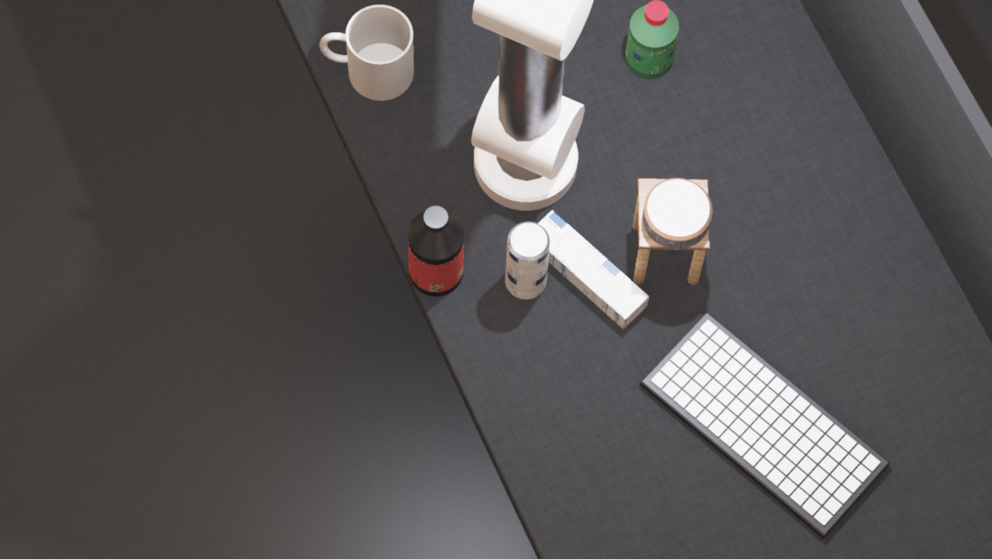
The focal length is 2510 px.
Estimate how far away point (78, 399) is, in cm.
387.7
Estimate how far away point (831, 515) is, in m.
3.10
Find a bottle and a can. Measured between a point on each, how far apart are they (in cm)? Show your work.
Bottle: at (436, 252), depth: about 310.5 cm
Can: at (677, 213), depth: about 309.9 cm
Difference in the image plane: about 30.1 cm
Depth difference = 310.5 - 309.9 = 0.6 cm
Distance = sqrt(difference in the image plane^2 + depth difference^2) = sqrt(30.1^2 + 0.6^2) = 30.1 cm
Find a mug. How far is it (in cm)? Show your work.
Pixel: (376, 52)
Edge pixels: (352, 17), (404, 91)
Apparent size = sqrt((404 - 352)^2 + (91 - 17)^2) = 90 px
True size: about 12.0 cm
Depth = focal length * true size / apparent size = 2510 * 12.0 / 90 = 334.7 cm
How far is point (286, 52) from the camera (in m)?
4.12
